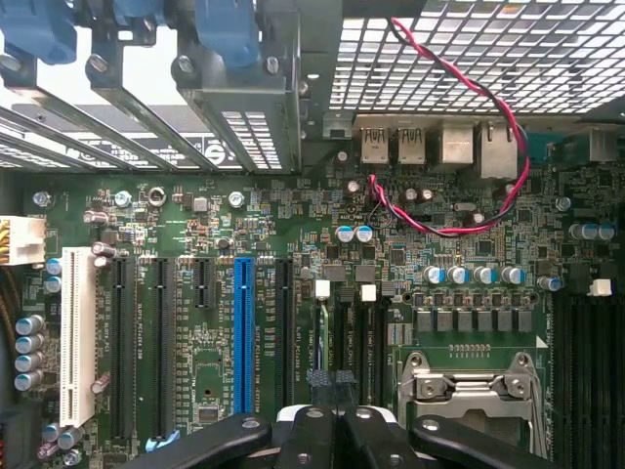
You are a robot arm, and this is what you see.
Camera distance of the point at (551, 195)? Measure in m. 0.204 m, roughly.
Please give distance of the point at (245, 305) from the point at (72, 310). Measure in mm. About 84 mm, straight-line.
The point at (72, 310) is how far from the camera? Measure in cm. Maybe 18.6 cm.
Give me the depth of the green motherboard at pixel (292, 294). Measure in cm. About 19.6 cm.
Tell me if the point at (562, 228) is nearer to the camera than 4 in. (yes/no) No.
